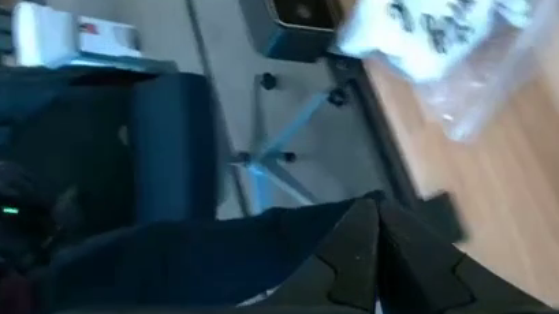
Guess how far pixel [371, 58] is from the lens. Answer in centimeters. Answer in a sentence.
The estimated depth of pixel [371, 58] from the camera is 23.9 cm.
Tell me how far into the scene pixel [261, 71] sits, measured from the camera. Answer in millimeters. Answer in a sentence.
The estimated depth of pixel [261, 71] from the camera is 1790 mm.
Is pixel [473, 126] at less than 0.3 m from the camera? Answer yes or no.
yes
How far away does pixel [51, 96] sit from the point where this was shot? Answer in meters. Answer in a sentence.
The range from the camera to pixel [51, 96] is 1.287 m.
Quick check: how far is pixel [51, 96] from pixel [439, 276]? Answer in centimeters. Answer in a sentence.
The estimated distance from pixel [439, 276] to pixel [51, 96] is 139.3 cm.
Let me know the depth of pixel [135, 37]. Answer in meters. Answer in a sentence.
Measured from the camera, pixel [135, 37] is 2.959 m away.
